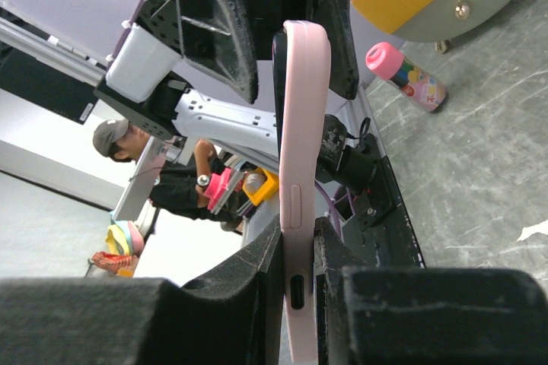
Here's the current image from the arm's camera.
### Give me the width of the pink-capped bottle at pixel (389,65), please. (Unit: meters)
0.036 m

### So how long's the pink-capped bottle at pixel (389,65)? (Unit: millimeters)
133 mm

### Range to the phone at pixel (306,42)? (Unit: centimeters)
9.3 cm

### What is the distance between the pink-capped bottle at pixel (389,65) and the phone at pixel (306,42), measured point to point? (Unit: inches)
15.1 in

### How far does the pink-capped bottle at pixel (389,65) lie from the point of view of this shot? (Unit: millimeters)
444 mm

